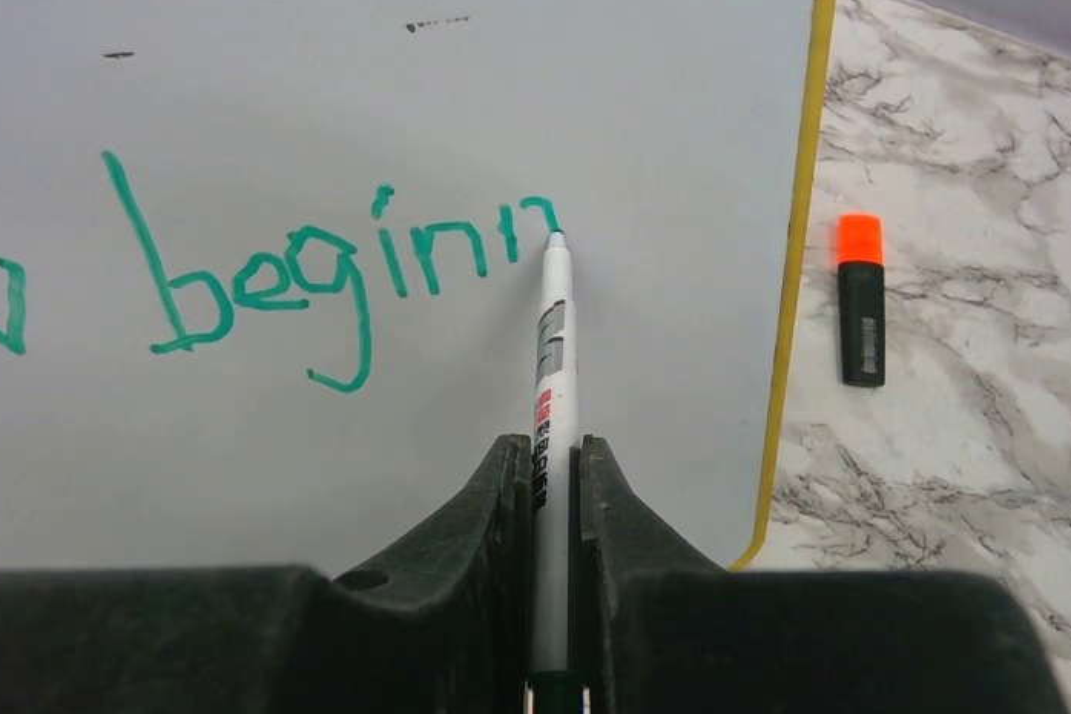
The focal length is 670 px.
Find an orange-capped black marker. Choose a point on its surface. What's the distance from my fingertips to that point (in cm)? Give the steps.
Where the fingertips would meet: at (561, 452), depth ≈ 14.9 cm
Orange-capped black marker: at (861, 269), depth ≈ 39.3 cm
Forward = object depth − fingertip depth = 39.3 − 14.9 = 24.4 cm
Right of the fingertips ≈ 16.9 cm
Down from the fingertips ≈ -7.7 cm
Distance = √(forward² + right² + down²) = √(24.4² + 16.9² + (-7.7)²) = 30.7 cm
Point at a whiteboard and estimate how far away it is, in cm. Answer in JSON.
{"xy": [309, 123], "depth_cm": 16.2}
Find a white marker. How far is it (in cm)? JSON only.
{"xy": [553, 677], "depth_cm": 9.9}
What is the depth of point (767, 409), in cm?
26.0
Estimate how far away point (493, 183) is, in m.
0.182
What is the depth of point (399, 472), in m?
0.229
